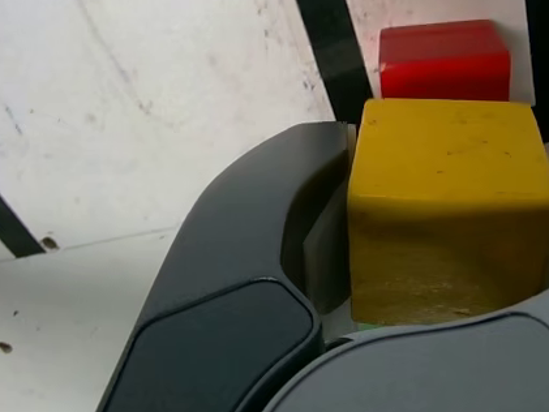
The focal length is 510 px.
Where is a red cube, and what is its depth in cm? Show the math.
Pixel: (451, 60)
Opposite edges: (379, 57), (510, 61)
Apparent size = sqrt((510 - 379)**2 + (61 - 57)**2) = 131 px
Physical size ~ 4.0 cm
Distance from the camera = focal length * physical size / apparent size = 510 * 4.0 / 131 = 15.6 cm
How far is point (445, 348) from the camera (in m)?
0.06
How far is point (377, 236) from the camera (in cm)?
10.2
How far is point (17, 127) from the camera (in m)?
0.22
